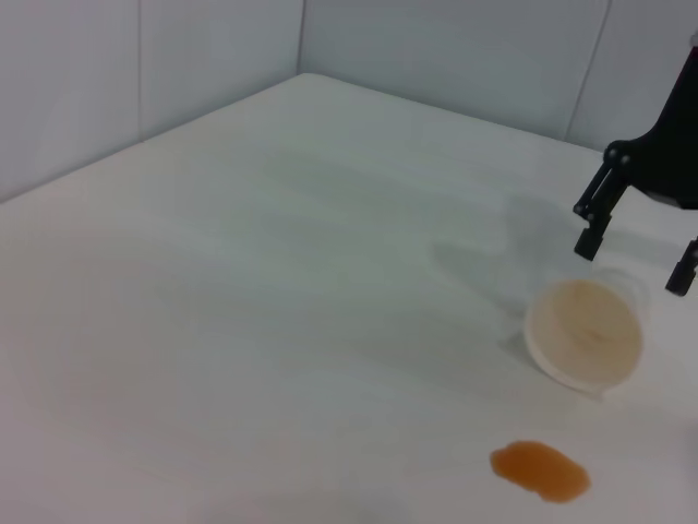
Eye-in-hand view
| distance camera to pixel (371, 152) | 28.9 inches |
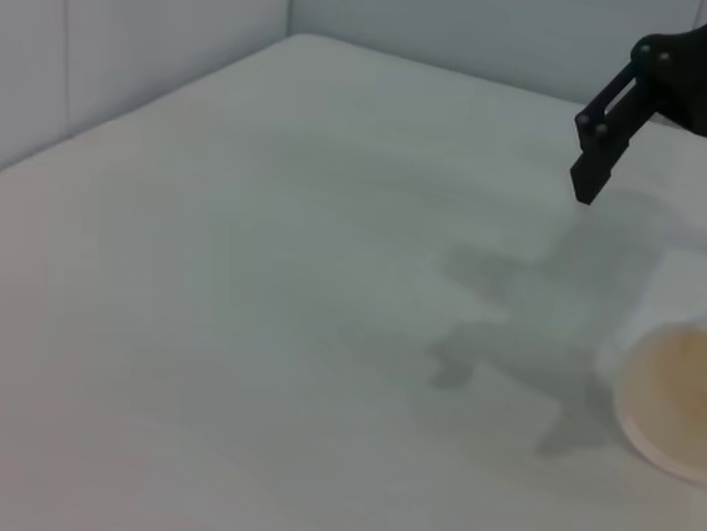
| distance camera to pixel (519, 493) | 15.8 inches |
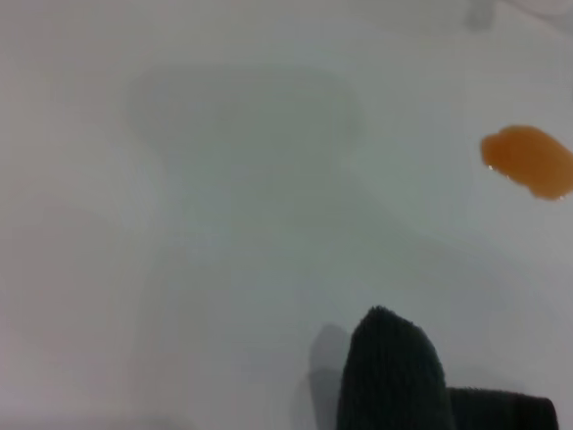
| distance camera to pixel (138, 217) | 9.0 inches |
